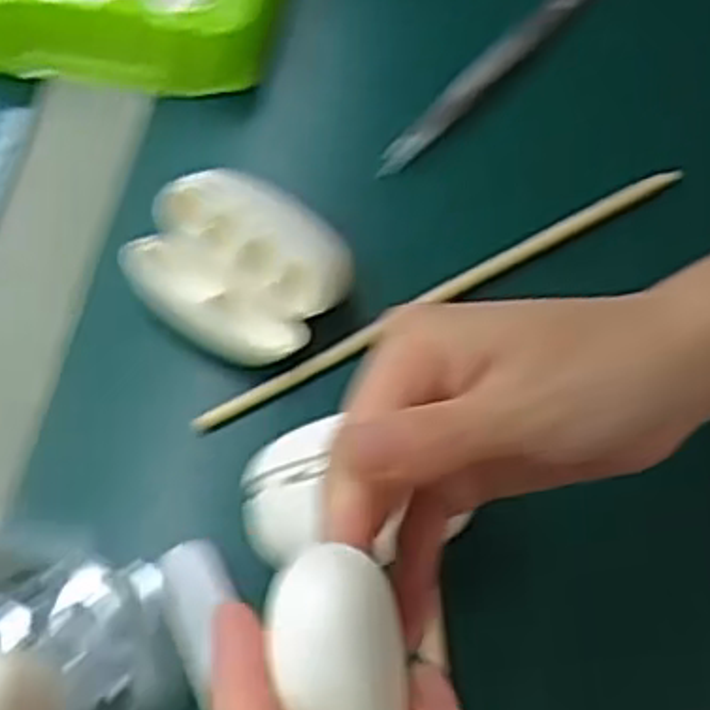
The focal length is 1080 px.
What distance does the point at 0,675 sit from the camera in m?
0.244

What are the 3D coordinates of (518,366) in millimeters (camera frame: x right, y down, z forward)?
(39, 3, 260)

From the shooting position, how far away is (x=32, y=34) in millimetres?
414

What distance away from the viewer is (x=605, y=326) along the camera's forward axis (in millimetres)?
272

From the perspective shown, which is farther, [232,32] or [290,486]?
[232,32]

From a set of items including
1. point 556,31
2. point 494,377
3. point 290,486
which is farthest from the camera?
point 556,31

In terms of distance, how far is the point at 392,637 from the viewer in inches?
8.01

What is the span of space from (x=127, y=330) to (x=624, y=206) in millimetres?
183

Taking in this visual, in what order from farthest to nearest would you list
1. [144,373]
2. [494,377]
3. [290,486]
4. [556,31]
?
[556,31]
[144,373]
[290,486]
[494,377]

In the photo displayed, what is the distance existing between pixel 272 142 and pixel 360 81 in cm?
4.3

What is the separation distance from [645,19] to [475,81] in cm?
7.7

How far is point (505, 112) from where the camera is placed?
0.419m

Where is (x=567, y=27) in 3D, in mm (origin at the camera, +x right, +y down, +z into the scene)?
(82, -126, 434)

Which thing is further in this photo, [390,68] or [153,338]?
[390,68]

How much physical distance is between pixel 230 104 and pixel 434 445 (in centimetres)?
22.7

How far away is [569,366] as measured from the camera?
0.858 feet

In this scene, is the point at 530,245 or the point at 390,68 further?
the point at 390,68

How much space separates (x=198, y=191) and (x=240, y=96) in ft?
0.242

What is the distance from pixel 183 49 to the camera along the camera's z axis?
0.409 meters

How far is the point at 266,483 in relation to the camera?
33.9 centimetres

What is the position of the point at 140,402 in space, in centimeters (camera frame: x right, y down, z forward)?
(-7.4, 1.6, 37.2)

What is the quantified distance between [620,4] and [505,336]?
0.226 m

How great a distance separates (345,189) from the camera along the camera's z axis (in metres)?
0.412
